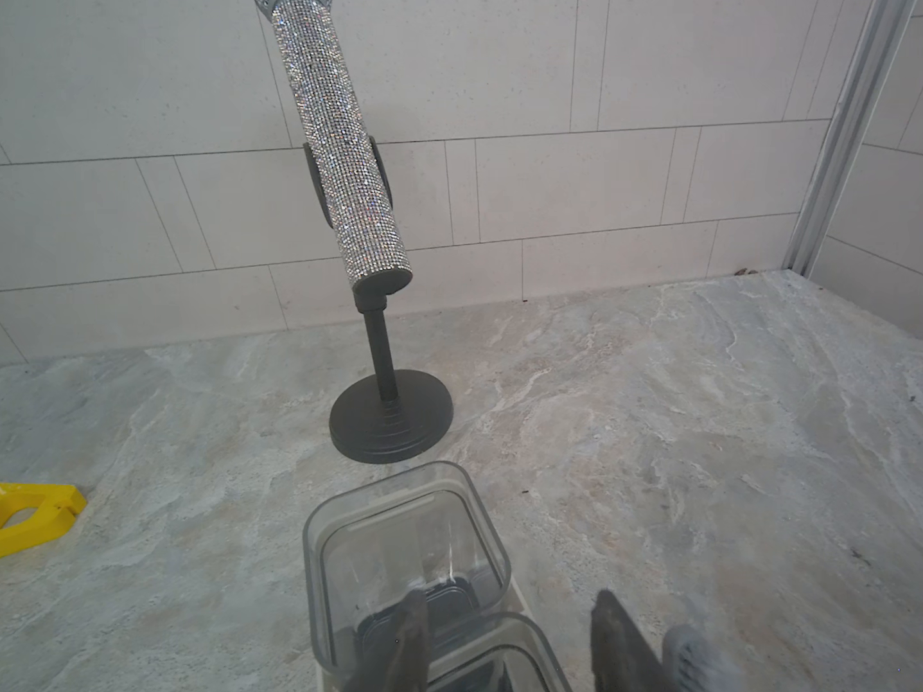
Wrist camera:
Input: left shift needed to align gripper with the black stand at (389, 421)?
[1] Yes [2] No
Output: [1] Yes
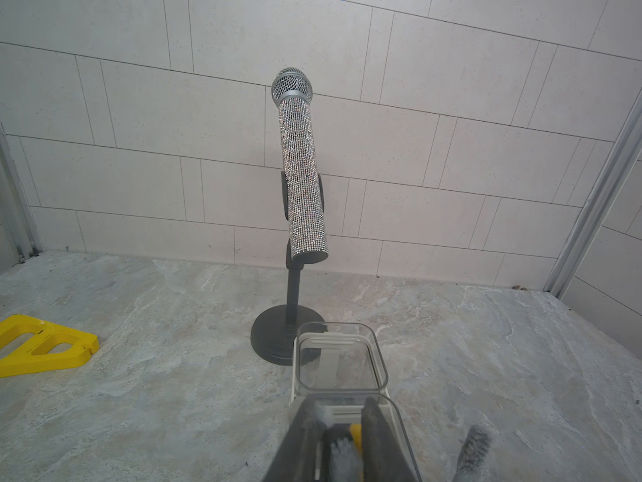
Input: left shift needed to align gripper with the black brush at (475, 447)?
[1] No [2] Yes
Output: [1] No
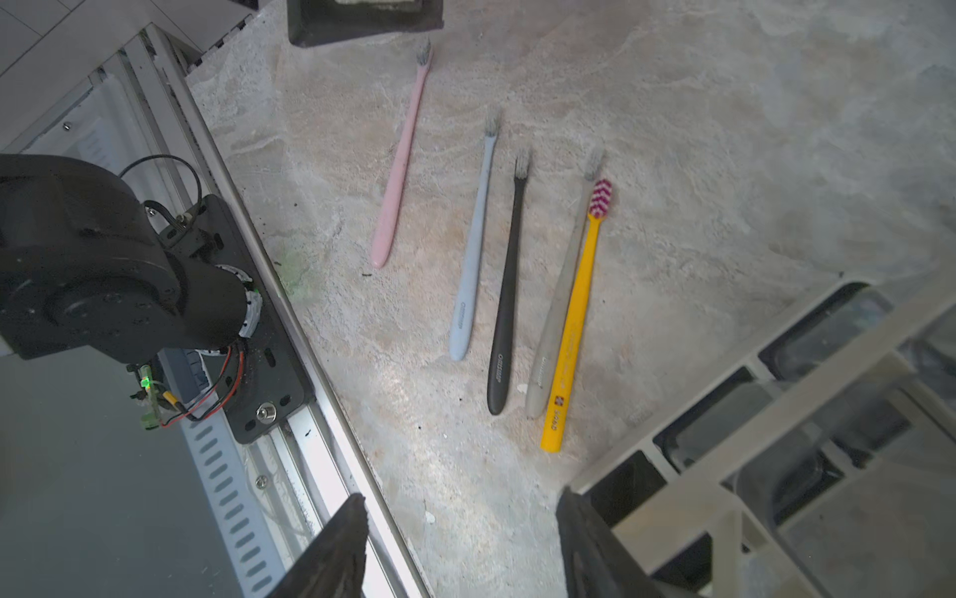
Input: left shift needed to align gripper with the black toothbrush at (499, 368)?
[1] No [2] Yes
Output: [1] No
